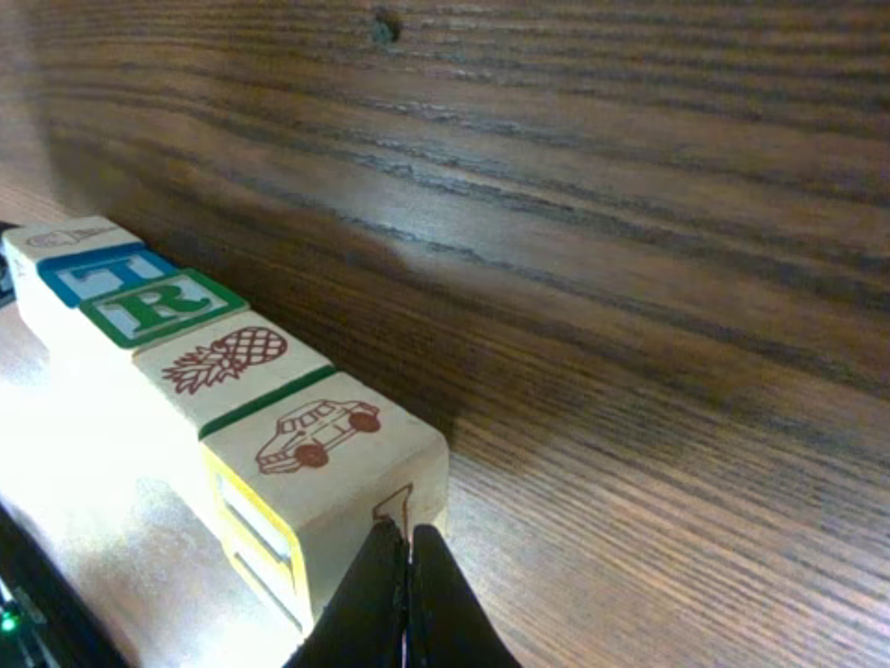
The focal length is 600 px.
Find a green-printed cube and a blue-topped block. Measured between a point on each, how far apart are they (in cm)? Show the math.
Green-printed cube: at (149, 312), depth ≈ 13.4 cm
Blue-topped block: at (82, 277), depth ≈ 14.8 cm
Offset across the image ≈ 2.4 cm
Depth offset = 14.8 - 13.4 = 1.4 cm
Total distance = √(offset across the image² + depth offset²) = √(2.4² + 1.4²) = 2.8 cm
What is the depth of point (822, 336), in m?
0.07
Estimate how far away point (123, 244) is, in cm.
17.0
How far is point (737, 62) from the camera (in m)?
0.07
